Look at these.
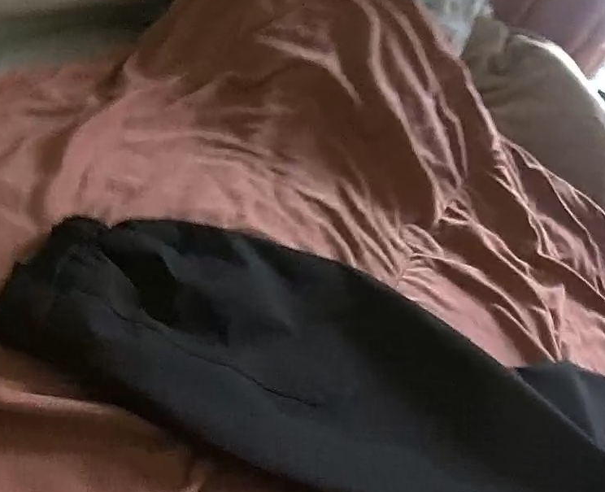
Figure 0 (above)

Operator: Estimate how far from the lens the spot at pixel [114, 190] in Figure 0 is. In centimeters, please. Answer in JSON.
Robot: {"value_cm": 36}
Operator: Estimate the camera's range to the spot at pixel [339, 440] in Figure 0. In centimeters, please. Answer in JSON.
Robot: {"value_cm": 25}
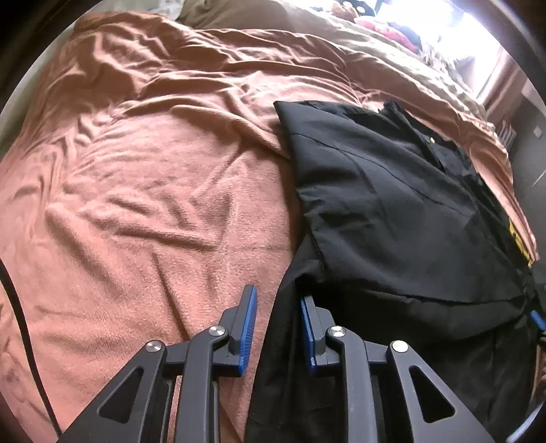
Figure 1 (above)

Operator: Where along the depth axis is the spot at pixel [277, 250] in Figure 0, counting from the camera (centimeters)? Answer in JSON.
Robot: {"value_cm": 35}
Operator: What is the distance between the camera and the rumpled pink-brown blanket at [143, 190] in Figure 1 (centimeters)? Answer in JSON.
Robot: {"value_cm": 15}
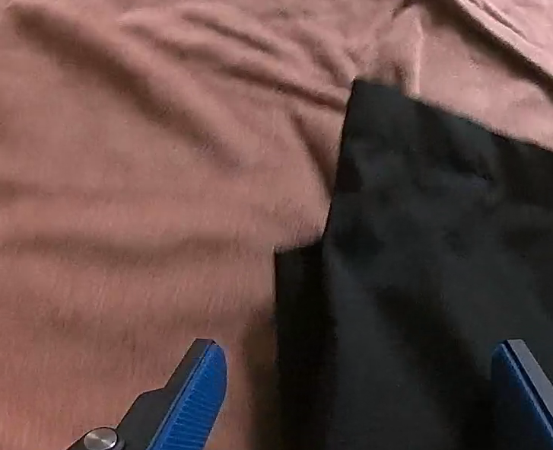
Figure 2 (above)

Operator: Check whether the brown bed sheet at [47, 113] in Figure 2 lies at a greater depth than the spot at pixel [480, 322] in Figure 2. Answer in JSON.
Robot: {"value": true}
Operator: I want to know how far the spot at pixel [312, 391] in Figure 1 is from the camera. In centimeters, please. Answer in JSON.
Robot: {"value_cm": 8}
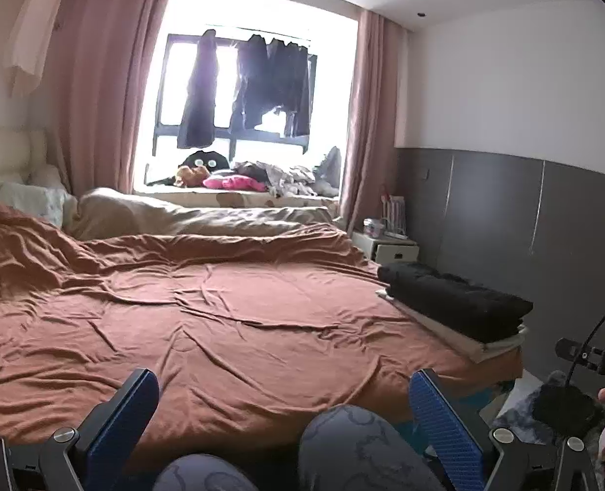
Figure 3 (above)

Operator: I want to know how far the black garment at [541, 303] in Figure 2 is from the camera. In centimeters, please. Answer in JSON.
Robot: {"value_cm": 15}
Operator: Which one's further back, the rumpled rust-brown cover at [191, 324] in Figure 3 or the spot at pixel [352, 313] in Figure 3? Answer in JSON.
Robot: {"value": "spot at pixel [352, 313] in Figure 3"}
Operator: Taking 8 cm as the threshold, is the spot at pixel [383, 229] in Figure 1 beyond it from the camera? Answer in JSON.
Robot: {"value": true}
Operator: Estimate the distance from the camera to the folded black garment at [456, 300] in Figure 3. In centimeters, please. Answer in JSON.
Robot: {"value_cm": 68}
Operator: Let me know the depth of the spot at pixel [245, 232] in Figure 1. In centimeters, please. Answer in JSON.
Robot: {"value_cm": 14}
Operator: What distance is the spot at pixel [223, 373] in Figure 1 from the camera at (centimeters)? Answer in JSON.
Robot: {"value_cm": 6}
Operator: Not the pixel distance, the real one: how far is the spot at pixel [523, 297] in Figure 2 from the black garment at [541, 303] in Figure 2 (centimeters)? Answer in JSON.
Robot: {"value_cm": 1}
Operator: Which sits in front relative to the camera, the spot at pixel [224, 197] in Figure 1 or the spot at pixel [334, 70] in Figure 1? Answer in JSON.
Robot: {"value": "spot at pixel [224, 197] in Figure 1"}
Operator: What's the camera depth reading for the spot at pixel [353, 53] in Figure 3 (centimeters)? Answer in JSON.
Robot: {"value_cm": 203}
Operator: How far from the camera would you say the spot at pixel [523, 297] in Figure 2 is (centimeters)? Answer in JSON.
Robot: {"value_cm": 15}
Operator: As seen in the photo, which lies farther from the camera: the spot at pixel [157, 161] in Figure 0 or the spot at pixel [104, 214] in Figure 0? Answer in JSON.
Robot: {"value": "spot at pixel [157, 161] in Figure 0"}
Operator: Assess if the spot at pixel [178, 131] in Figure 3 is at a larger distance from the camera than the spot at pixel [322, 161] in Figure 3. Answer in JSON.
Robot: {"value": false}
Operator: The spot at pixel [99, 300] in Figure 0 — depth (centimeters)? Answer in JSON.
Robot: {"value_cm": 25}
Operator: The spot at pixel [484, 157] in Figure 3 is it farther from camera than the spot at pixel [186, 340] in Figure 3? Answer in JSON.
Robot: {"value": true}
